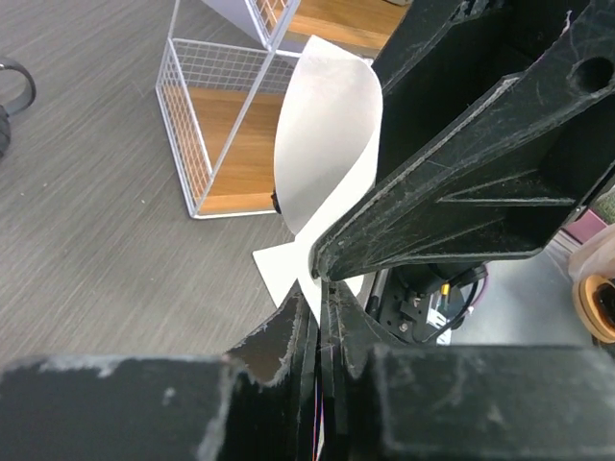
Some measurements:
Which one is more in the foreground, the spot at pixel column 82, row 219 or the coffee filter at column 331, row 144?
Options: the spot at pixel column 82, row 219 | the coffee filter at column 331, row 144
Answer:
the coffee filter at column 331, row 144
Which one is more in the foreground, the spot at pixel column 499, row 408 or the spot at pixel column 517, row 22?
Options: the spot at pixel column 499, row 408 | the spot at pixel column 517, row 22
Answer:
the spot at pixel column 499, row 408
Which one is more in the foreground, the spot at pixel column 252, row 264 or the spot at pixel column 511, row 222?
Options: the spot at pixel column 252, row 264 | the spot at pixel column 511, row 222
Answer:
the spot at pixel column 511, row 222
